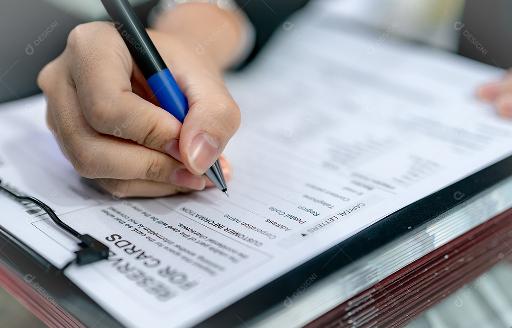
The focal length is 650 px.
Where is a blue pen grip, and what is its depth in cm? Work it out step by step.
Location: (169, 94)
Edge pixels: (155, 73), (184, 119)
Span in pixels = √((184 - 155)² + (119 - 73)²) = 54 px
Real span ≈ 2.4 cm
Depth = focal length × real span / span in pixels = 650 × 2.4 / 54 = 28.9 cm
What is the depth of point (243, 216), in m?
0.292
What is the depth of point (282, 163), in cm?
33.8
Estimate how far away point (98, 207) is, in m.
0.302
